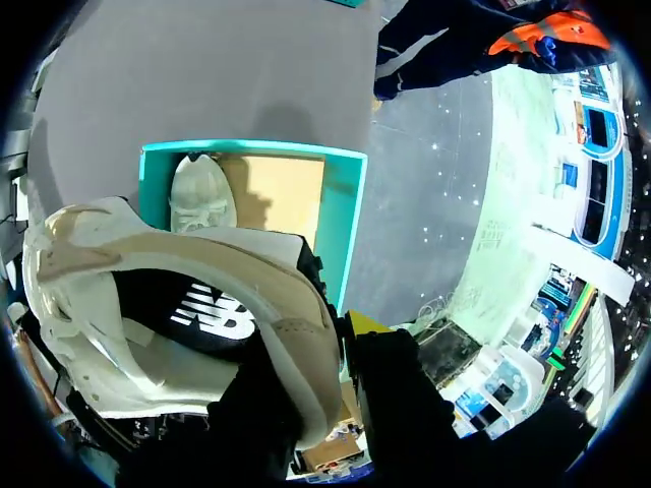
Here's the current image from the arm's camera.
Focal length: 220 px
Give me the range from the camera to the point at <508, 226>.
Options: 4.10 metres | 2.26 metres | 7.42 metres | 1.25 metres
2.26 metres
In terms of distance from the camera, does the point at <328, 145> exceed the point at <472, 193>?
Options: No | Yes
No
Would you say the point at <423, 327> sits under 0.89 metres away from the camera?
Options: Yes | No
No
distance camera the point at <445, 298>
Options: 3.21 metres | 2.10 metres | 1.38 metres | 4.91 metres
2.10 metres
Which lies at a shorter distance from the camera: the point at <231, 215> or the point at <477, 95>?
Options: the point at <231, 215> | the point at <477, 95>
the point at <231, 215>
